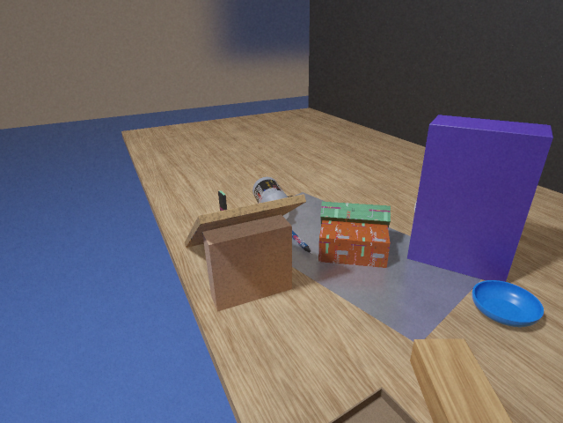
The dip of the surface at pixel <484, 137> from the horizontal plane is 90 deg.
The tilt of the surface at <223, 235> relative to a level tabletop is 0 deg.
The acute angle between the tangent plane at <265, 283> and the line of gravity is 0 deg.
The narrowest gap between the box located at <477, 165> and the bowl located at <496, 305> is 0.9 in.
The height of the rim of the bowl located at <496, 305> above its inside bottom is 0.7 in.
